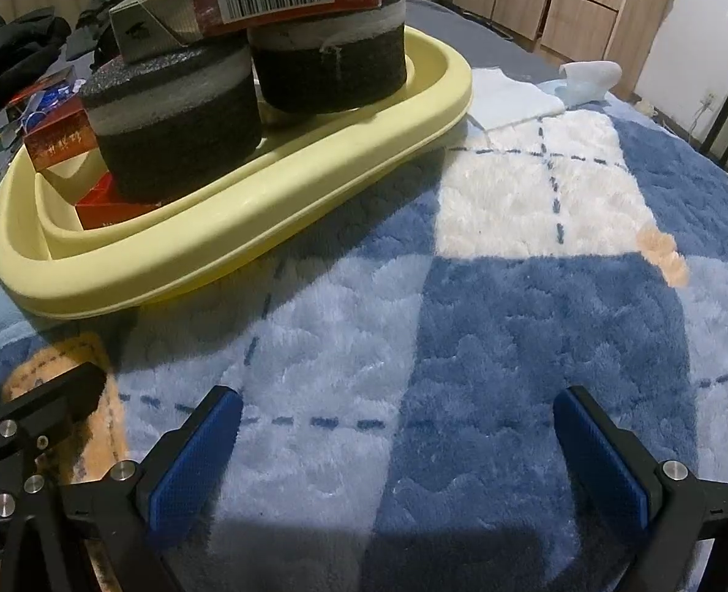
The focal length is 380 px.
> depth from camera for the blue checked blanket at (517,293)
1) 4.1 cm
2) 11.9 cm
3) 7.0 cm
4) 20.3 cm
2) 11.9 cm
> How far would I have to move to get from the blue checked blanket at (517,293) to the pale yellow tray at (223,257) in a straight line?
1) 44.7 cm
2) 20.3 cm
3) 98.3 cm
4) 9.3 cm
4) 9.3 cm
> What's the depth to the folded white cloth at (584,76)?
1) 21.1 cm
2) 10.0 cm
1) 21.1 cm
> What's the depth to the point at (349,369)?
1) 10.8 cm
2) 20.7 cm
1) 10.8 cm
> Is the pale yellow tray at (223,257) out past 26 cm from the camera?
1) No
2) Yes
1) No
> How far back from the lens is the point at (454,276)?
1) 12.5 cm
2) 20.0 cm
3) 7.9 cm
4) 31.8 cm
1) 12.5 cm
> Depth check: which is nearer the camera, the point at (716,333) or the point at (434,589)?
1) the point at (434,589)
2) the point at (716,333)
1) the point at (434,589)
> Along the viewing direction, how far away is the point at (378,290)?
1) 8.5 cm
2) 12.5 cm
2) 12.5 cm
